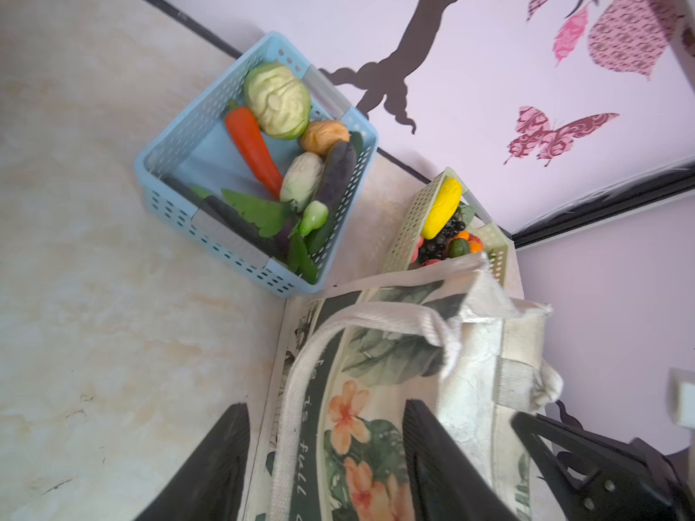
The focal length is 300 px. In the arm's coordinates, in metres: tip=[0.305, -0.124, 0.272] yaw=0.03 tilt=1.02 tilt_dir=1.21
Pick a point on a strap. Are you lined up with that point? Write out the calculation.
Strap: at (299, 366)
Going straight down, the gripper lands at: (185, 409)
Error right in the picture ≈ 0.059 m
Error up in the picture ≈ 0.029 m
Picture right, in the arm's axes = (cos(yaw), sin(yaw)) = (cos(0.03), sin(0.03)) = (1.000, 0.030)
Picture up, in the arm's axes = (-sin(yaw), cos(yaw)) = (-0.030, 1.000)
Move = error right * picture right + error up * picture up = 0.059 * (1.000, 0.030) + 0.029 * (-0.030, 1.000) = (0.058, 0.031) m
Goal = tip + move = (0.305, -0.124) + (0.058, 0.031) = (0.363, -0.093) m
Length of the move = sqrt(0.058^2 + 0.031^2) = 0.066 m
Lined up (within 0.02 m)? 0.066 >= 0.02, so no
